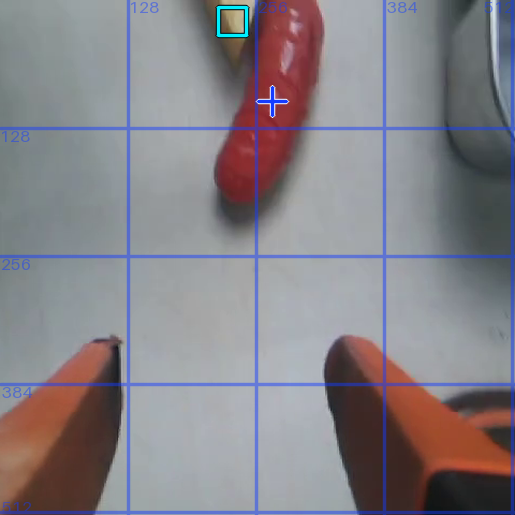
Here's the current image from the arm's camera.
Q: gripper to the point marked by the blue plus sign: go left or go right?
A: right
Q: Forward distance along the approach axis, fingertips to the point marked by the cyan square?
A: 124 millimeters
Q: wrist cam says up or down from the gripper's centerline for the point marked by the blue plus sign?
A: up
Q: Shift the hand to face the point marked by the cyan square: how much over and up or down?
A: right by 2 millimeters, up by 78 millimeters
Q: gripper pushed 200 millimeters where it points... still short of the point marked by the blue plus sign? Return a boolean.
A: false
